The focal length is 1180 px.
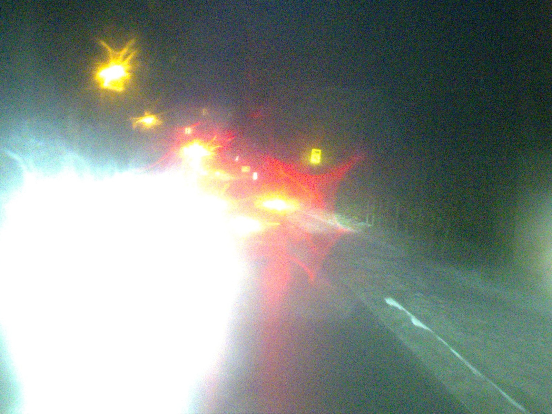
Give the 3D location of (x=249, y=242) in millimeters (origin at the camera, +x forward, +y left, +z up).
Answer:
(24319, 536, -725)

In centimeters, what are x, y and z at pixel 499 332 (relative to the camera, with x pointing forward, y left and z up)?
(1139, -215, -120)

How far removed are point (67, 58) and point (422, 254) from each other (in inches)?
1029

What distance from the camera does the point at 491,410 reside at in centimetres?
802

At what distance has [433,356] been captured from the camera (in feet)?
33.5

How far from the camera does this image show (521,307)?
14189 mm

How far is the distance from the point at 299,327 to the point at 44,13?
28712 mm

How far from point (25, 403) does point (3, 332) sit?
13.3 ft

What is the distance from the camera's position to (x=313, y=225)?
79.7 feet

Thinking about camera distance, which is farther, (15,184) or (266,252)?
(15,184)

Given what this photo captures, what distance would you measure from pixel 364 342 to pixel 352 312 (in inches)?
95.8

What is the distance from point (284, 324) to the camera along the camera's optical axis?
1256 cm

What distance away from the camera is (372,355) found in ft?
34.7

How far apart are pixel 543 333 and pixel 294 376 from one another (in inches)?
118

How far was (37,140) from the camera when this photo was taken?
128ft

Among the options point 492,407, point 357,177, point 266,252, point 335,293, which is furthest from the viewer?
point 357,177

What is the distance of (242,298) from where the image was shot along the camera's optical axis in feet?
79.9

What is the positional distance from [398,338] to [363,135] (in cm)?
4373

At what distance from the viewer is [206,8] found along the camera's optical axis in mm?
58142

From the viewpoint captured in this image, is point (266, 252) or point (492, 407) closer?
point (492, 407)

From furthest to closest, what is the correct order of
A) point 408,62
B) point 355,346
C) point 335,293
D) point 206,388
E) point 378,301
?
1. point 408,62
2. point 335,293
3. point 378,301
4. point 355,346
5. point 206,388

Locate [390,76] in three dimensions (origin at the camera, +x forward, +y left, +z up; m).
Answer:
(40.74, -3.94, 4.46)
